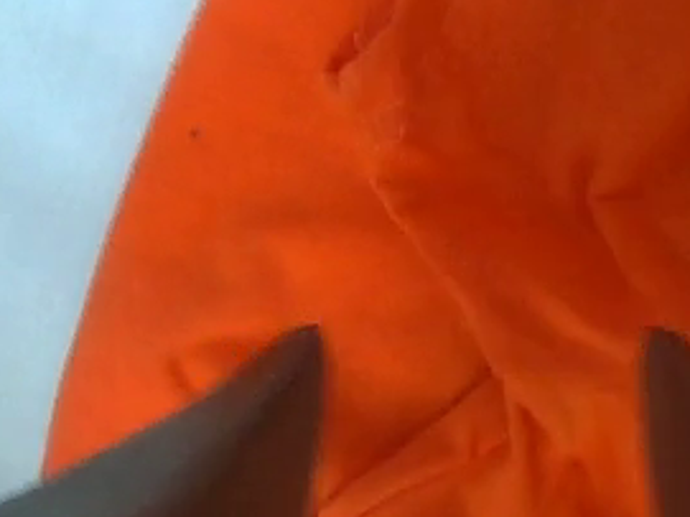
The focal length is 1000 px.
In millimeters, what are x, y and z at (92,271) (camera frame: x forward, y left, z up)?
(258, 62, -3)

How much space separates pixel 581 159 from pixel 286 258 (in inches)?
2.94

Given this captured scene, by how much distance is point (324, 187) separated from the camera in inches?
8.94

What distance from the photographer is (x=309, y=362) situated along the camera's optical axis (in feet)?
0.451

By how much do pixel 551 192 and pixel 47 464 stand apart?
157mm

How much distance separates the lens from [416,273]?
0.224 meters

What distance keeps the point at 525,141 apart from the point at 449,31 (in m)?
0.027

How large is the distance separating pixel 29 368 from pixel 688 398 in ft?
0.661

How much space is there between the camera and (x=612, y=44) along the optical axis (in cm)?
18.8

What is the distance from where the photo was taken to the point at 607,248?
0.202 meters

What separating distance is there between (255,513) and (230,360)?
0.138 metres

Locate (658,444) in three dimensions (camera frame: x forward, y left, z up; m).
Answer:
(0.135, -0.044, -0.026)

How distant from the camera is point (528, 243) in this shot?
0.207 meters

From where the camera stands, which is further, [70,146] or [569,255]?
[70,146]

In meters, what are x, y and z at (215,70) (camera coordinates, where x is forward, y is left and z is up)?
(0.226, 0.028, 0.042)

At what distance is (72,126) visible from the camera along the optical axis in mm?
249

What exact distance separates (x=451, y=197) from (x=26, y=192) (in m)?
0.113

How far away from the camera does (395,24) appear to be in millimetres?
206

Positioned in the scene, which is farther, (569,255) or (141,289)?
(141,289)

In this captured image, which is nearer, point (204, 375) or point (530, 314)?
point (530, 314)

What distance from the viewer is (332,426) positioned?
242 mm
